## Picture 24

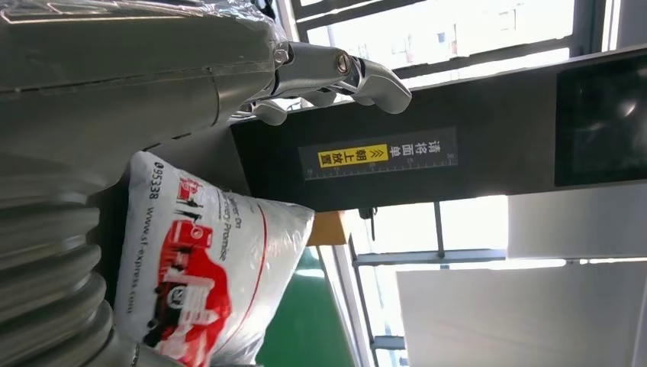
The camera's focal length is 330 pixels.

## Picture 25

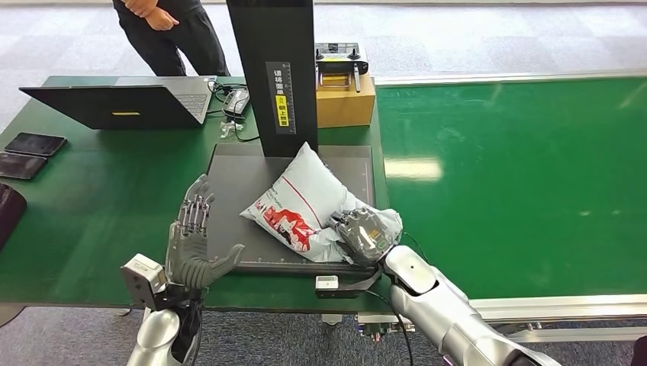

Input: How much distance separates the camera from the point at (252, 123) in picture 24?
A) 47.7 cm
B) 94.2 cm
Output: A) 47.7 cm
